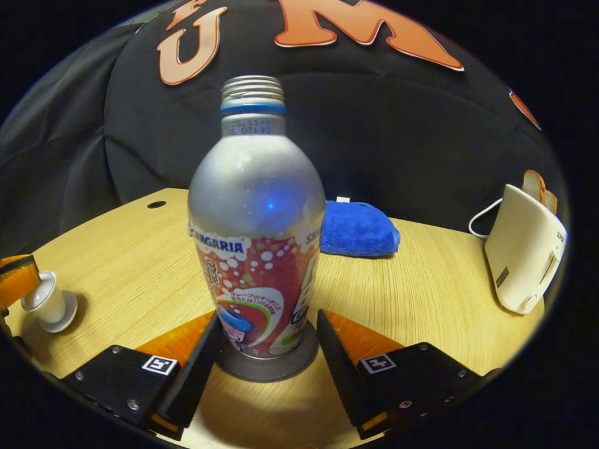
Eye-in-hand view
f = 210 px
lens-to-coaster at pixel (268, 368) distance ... 5.0 inches
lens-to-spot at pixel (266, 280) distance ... 3.3 inches
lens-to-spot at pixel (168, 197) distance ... 20.2 inches
